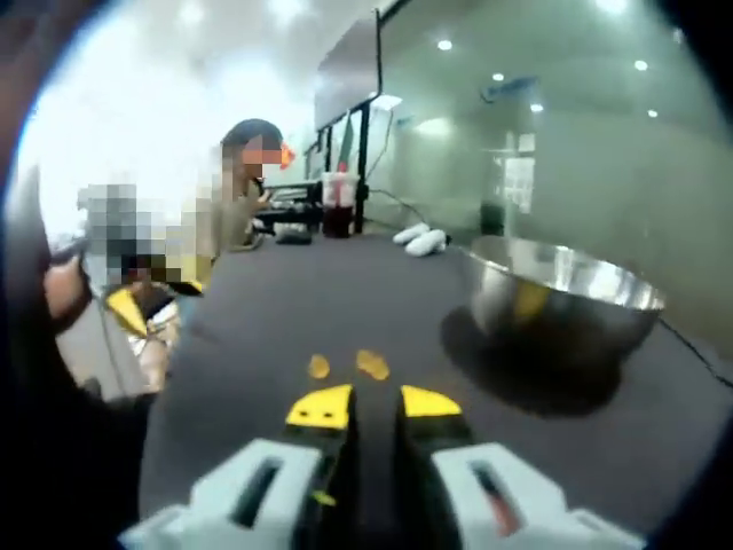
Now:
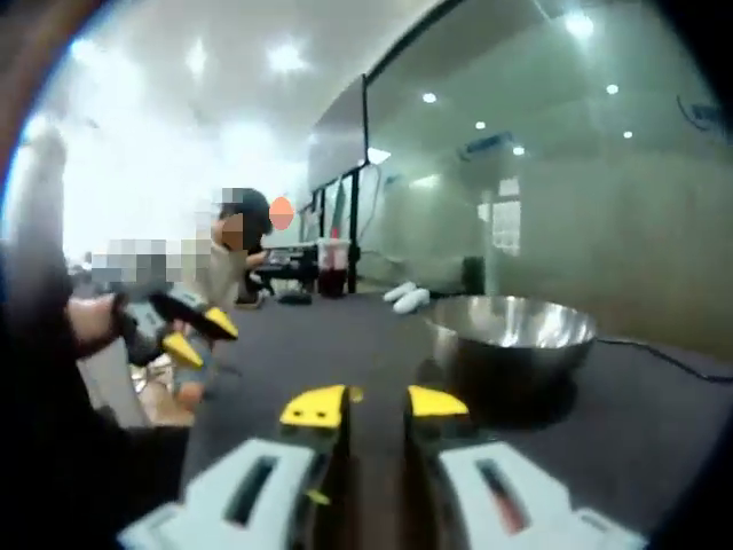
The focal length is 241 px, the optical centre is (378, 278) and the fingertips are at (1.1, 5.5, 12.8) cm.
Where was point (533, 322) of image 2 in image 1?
[582, 277]
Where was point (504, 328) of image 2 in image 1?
[553, 276]
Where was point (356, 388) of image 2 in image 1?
[371, 349]
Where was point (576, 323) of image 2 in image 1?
[635, 287]
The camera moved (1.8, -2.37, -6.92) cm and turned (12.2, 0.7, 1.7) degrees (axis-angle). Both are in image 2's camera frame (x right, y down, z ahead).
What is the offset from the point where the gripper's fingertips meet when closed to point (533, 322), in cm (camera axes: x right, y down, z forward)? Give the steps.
In image 1: (582, 277)
Lens distortion: too large to triangulate
Depth ≈ 27.0 cm
Right of the camera ≈ 20.6 cm
Down from the camera ≈ 5.8 cm
From the fingertips = (right, down, depth) - fingertips = (20.6, 5.8, 27.0) - (1.1, 5.5, 12.8) = (19.5, 0.3, 14.2) cm
Between the fingers? no
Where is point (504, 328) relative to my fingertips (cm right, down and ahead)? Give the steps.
In image 1: (553, 276)
Lens distortion: too large to triangulate
Depth ≈ 28.2 cm
Right of the camera ≈ 16.6 cm
Down from the camera ≈ 6.5 cm
From the fingertips = (right, down, depth) - fingertips = (16.6, 6.5, 28.2) - (1.1, 5.5, 12.8) = (15.5, 1.0, 15.4) cm
Between the fingers? no
